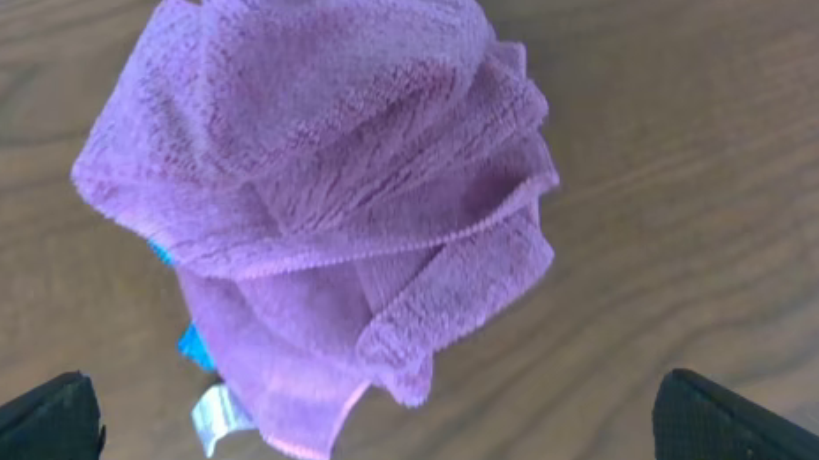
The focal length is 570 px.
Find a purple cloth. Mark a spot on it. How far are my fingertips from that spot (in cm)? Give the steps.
Where the fingertips would meet: at (366, 419), depth ≈ 9.5 cm
Purple cloth: at (315, 150), depth ≈ 19.7 cm
Ahead = object depth - fingertip depth = 19.7 - 9.5 = 10.2 cm
Right of the fingertips ≈ -1.8 cm
Down from the fingertips ≈ -5.5 cm
Total distance = √(ahead² + right² + down²) = √(10.2² + (-1.8)² + (-5.5)²) = 11.7 cm
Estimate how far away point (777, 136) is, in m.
0.27
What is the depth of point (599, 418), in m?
0.25
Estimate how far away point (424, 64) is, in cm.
19.7
